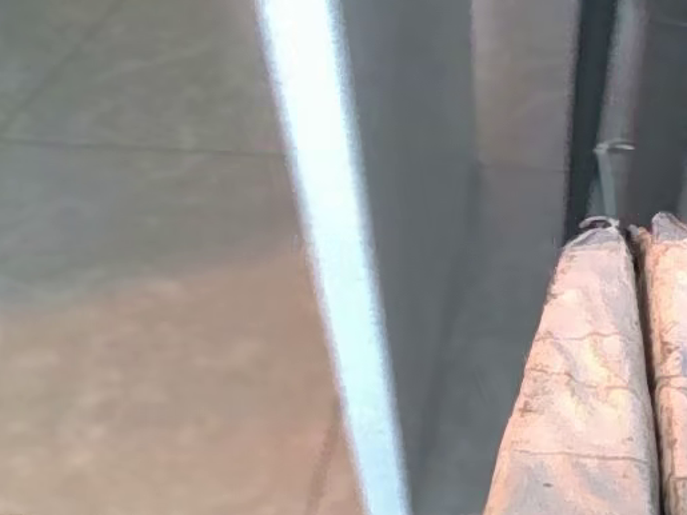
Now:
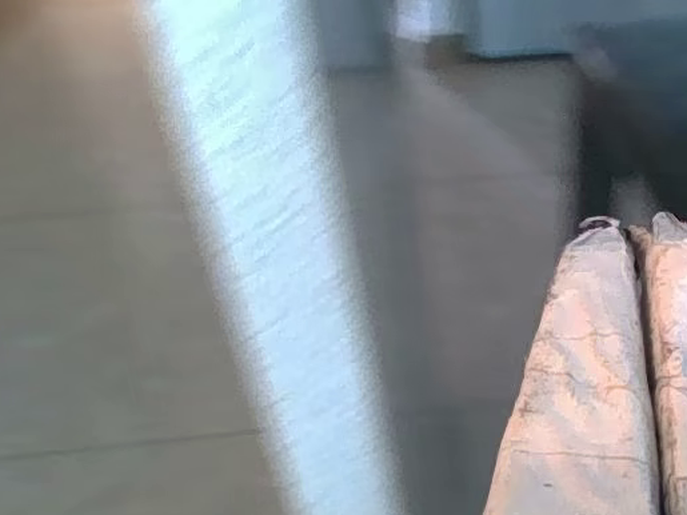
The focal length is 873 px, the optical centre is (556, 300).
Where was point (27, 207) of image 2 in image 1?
out of view
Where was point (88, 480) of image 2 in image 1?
[160, 173]
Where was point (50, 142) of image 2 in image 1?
out of view
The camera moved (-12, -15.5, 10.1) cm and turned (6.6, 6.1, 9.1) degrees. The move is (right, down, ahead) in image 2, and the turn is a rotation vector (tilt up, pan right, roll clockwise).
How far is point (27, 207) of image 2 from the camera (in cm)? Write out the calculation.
In image 1: out of view, so can't triangulate
Depth ≈ 150.7 cm
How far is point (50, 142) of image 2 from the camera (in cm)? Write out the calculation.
In image 1: out of view, so can't triangulate
Depth ≈ 170.0 cm
